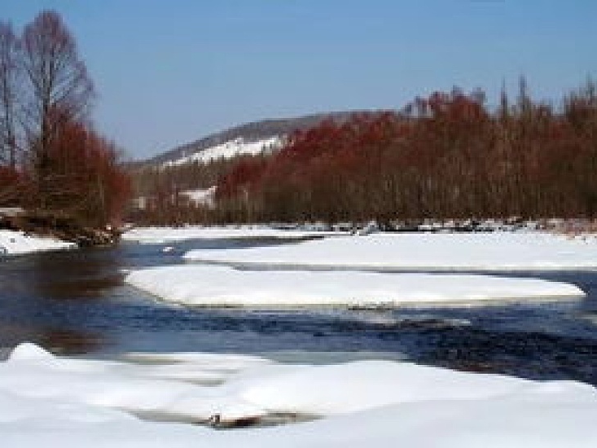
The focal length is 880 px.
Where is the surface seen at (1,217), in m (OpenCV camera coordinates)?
(-14.59, -0.30, 43.06)

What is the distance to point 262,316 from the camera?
1943 centimetres

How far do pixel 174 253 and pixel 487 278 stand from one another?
2389 cm

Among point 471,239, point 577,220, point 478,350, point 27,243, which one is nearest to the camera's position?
point 478,350

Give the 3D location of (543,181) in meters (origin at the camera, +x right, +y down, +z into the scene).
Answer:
(20.82, -3.63, 74.71)

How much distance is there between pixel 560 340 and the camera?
50.3 feet

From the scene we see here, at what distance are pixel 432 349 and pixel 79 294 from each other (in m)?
13.3

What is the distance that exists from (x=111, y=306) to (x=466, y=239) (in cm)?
2153

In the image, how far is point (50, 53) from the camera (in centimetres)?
5416

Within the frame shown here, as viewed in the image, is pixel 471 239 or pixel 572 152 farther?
pixel 572 152

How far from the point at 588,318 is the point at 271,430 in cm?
1242

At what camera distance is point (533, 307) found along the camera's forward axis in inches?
790

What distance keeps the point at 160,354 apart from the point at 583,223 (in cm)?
4618

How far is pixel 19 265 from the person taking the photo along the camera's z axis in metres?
36.4

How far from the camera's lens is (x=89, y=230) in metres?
53.2

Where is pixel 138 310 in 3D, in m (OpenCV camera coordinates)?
(-3.78, 2.04, 20.67)

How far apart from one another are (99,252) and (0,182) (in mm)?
10707

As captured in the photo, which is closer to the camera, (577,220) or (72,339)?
(72,339)

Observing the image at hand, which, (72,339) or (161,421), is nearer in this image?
(161,421)

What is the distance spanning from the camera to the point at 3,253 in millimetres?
45000

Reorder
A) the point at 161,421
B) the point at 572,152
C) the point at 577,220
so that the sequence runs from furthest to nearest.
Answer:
the point at 572,152, the point at 577,220, the point at 161,421

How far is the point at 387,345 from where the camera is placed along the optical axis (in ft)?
49.2

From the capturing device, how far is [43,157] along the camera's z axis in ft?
176
